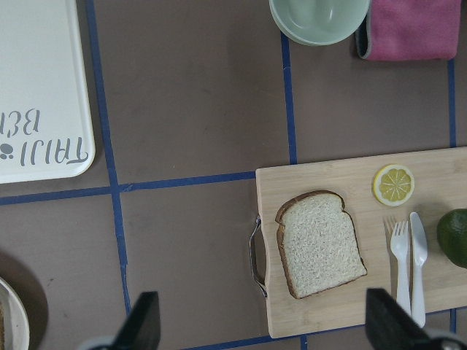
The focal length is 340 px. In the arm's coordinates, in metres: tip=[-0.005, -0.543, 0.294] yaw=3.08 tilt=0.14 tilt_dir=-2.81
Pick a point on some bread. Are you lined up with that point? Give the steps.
Bread: at (317, 240)
Spot straight below the gripper: (216, 206)
Offset right in the picture ≈ 0.133 m
Offset up in the picture ≈ -0.051 m
Picture right, in the arm's axes = (cos(yaw), sin(yaw)) = (cos(3.08), sin(3.08)) = (-0.998, 0.062)
Picture up, in the arm's axes = (-sin(yaw), cos(yaw)) = (-0.062, -0.998)
Move = offset right · picture right + offset up · picture up = 0.133 · (-0.998, 0.062) + (-0.051) · (-0.062, -0.998) = (-0.130, 0.059) m
Goal = tip + move = (-0.005, -0.543) + (-0.130, 0.059) = (-0.135, -0.484) m
Distance to move = √((-0.130)² + 0.059²) = 0.143 m
Lined up (within 0.02 m)? 0.143 ≥ 0.02, so no
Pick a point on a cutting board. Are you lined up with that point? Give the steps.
Cutting board: at (440, 169)
Spot straight below the gripper: (216, 206)
Offset right in the picture ≈ 0.312 m
Offset up in the picture ≈ 0.040 m
Picture right, in the arm's axes = (cos(yaw), sin(yaw)) = (cos(3.08), sin(3.08)) = (-0.998, 0.062)
Picture up, in the arm's axes = (-sin(yaw), cos(yaw)) = (-0.062, -0.998)
Move = offset right · picture right + offset up · picture up = 0.312 · (-0.998, 0.062) + 0.040 · (-0.062, -0.998) = (-0.314, -0.021) m
Goal = tip + move = (-0.005, -0.543) + (-0.314, -0.021) = (-0.319, -0.564) m
Distance to move = √((-0.314)² + (-0.021)²) = 0.315 m
Lined up (within 0.02 m)? 0.315 ≥ 0.02, so no
